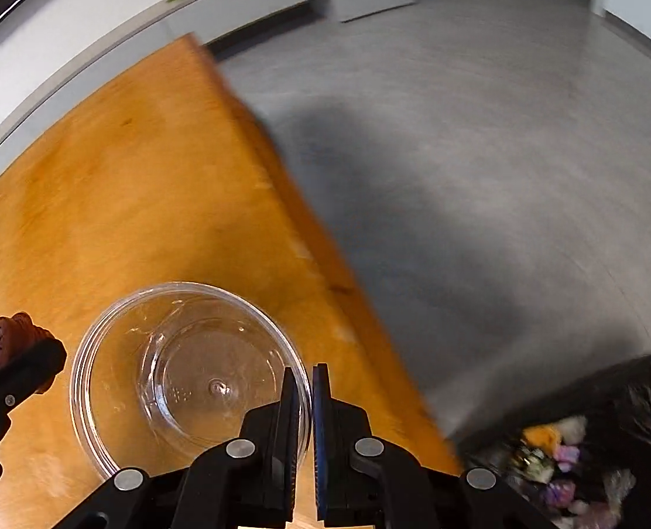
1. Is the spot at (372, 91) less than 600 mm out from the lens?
no
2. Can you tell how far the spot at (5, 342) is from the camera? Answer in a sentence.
The distance from the camera to the spot at (5, 342) is 121 mm.
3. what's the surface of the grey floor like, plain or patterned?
mostly plain, faintly mottled
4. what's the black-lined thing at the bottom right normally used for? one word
rubbish
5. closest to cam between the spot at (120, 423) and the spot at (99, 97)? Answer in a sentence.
Of the spot at (120, 423) and the spot at (99, 97), the lower depth value goes to the spot at (120, 423).
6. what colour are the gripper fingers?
The gripper fingers are black.
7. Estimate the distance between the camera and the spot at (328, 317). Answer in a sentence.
The estimated depth of the spot at (328, 317) from the camera is 206 mm.
